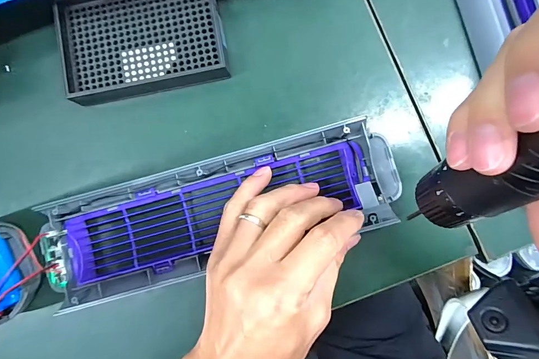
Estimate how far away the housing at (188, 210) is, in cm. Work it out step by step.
Opposite edges: (45, 260), (396, 165)
Physical span ≈ 30.0 cm
Span in the image = √((396 - 45)² + (260 - 165)²) = 364 px
Focal length ≈ 320 px
Distance from the camera = focal length × physical span / span in the image = 320 × 30.0 / 364 = 26.4 cm
